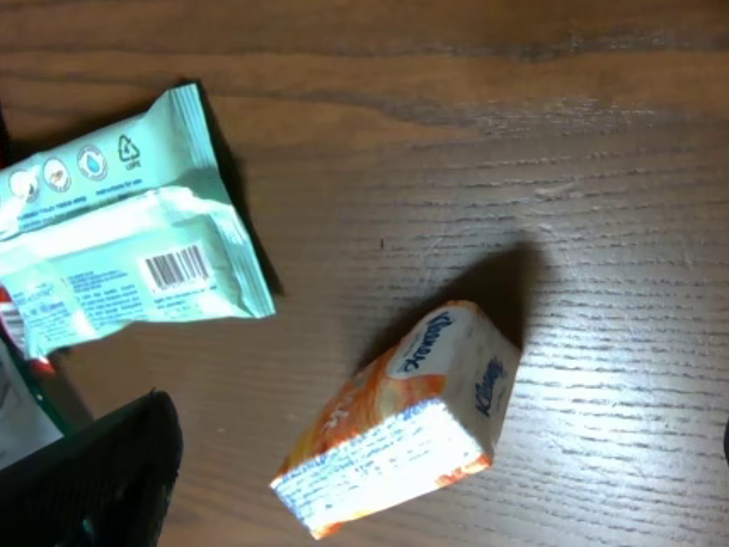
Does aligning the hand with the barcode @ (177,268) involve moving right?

no

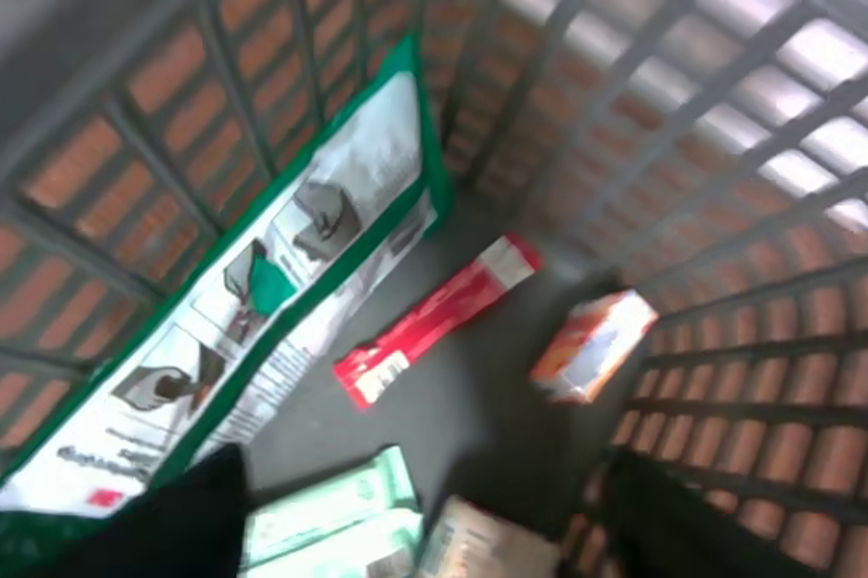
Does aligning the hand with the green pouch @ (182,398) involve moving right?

no

